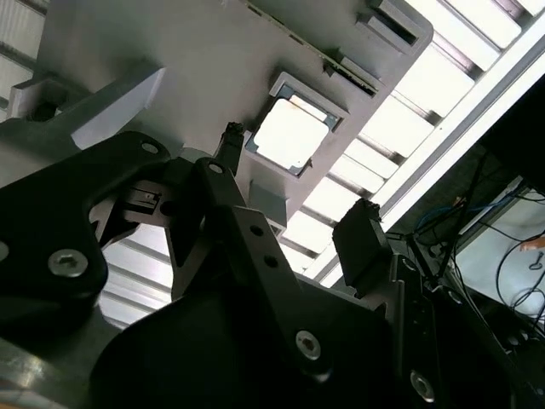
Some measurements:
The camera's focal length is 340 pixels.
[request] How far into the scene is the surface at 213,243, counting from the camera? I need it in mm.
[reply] 91
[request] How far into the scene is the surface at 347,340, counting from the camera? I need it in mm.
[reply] 76
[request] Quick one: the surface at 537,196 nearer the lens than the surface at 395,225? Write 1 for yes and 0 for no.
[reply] 1
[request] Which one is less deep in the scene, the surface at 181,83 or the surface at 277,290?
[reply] surface at 277,290
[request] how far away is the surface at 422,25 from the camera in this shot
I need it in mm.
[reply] 204
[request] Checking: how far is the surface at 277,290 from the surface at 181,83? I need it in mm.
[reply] 201
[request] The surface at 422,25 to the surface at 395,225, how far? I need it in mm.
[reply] 1244
